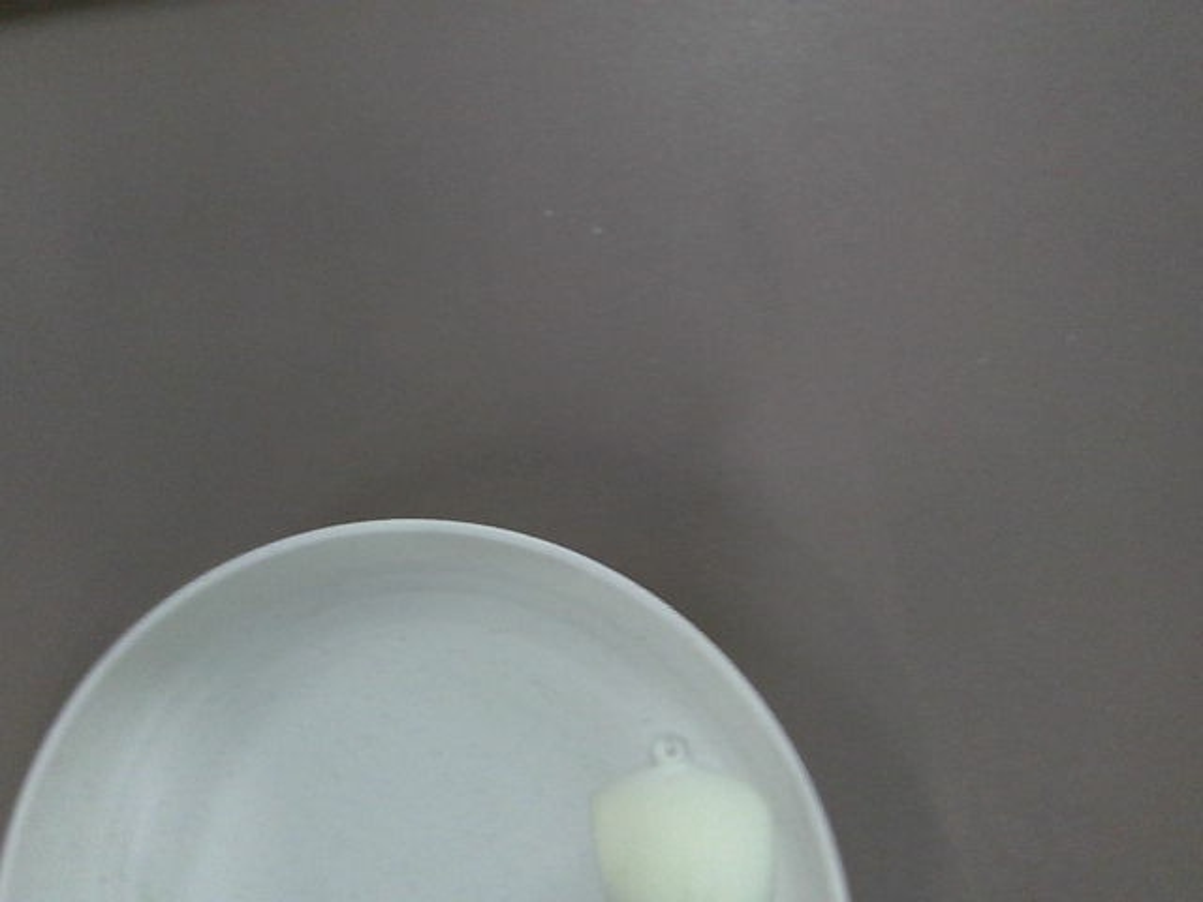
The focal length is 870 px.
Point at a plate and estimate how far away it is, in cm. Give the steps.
Location: (373, 713)
Opposite edges: (64, 711), (767, 711)
Size in pixels = 767 - 64 = 703 px
Actual size ~ 16.7 cm
Distance = focal length * actual size / size in pixels = 870 * 16.7 / 703 = 20.7 cm
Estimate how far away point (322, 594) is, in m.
0.219
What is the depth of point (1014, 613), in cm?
22.7
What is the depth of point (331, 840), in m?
0.224
